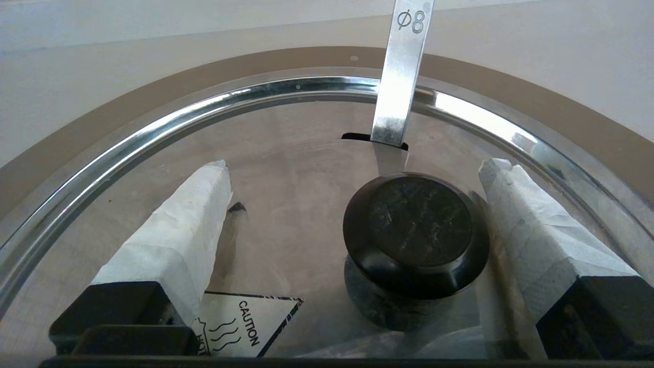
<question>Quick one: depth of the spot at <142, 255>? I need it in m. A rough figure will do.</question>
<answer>0.09 meters</answer>
